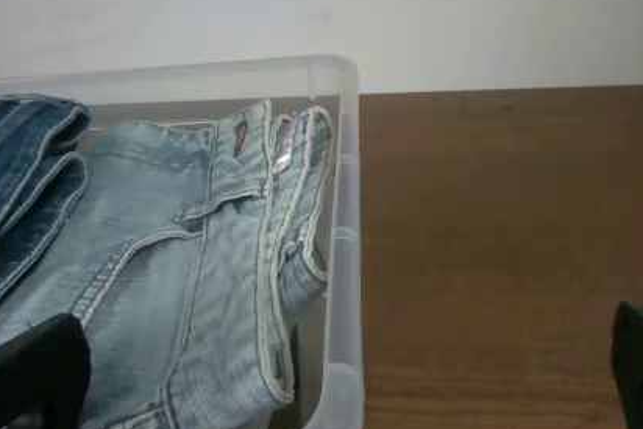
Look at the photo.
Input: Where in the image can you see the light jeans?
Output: (178, 251)
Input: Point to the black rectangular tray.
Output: no black rectangular tray in this image
